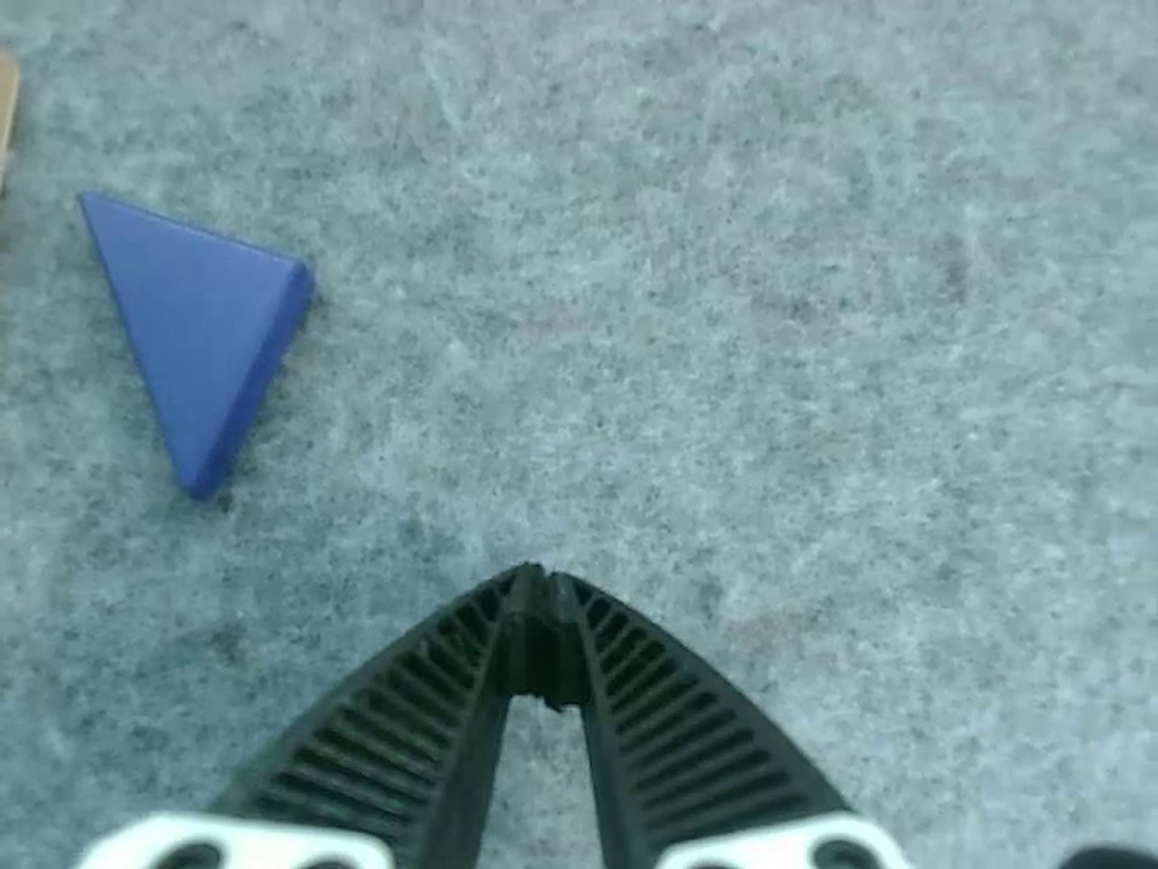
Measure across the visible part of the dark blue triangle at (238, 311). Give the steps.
Actual size: about 3.3 cm
Edge pixels: (132, 349), (313, 286)
Size in pixels = sqrt((313 - 132)^2 + (349 - 286)^2) = 192 px
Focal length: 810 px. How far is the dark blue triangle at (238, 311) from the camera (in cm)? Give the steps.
Depth = focal length * actual size / size in pixels = 810 * 3.3 / 192 = 13.9 cm
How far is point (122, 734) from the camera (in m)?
0.140
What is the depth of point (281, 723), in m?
0.140
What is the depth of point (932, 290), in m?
0.155
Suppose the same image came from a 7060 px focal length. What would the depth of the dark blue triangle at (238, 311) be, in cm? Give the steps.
Depth = focal length * actual size / size in pixels = 7060 * 3.3 / 192 = 121.3 cm
